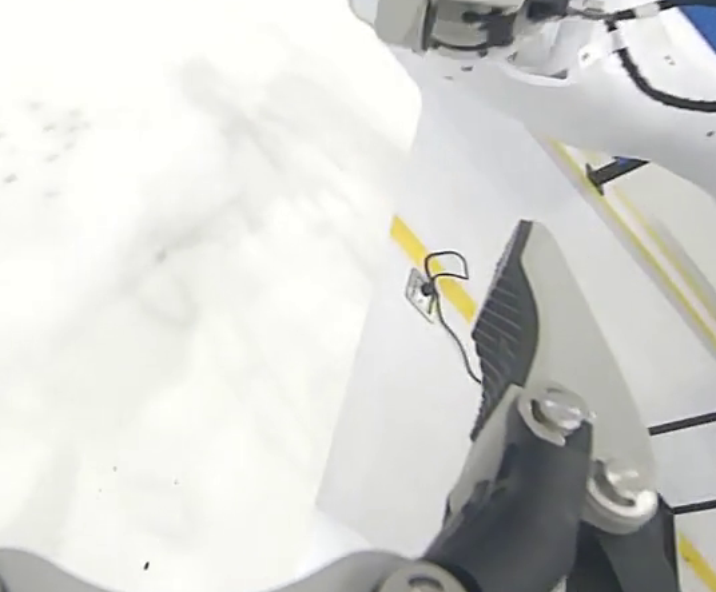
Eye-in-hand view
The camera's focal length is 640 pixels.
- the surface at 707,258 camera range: 4002 mm
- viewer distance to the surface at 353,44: 655 mm
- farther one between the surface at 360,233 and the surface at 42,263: The surface at 360,233
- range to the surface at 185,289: 359 mm
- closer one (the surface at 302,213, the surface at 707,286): The surface at 302,213
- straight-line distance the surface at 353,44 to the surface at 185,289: 404 mm
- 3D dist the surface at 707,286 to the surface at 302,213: 4155 mm
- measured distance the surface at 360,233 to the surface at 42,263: 293 mm
